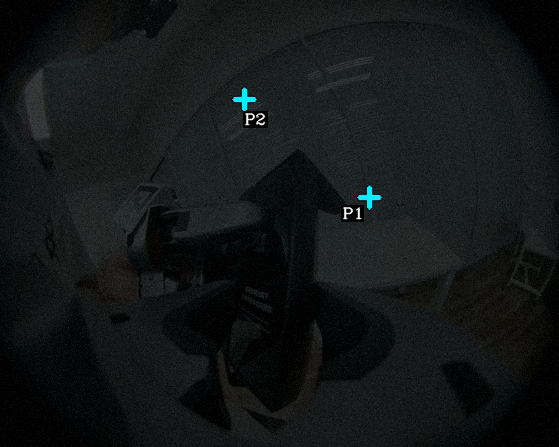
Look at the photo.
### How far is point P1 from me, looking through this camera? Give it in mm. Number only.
864

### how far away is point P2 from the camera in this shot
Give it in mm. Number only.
916

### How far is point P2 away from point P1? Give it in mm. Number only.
1336

